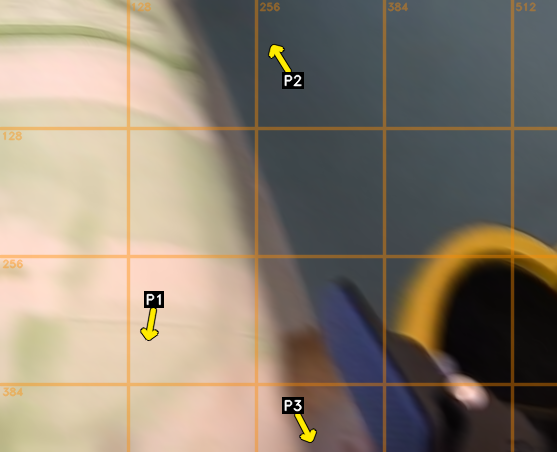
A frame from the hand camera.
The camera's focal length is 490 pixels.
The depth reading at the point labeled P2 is 102.6 centimeters.
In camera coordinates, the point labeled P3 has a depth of 28.6 centimeters.
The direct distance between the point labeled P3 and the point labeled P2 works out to 90.8 centimeters.
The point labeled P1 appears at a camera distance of 24.7 centimeters.
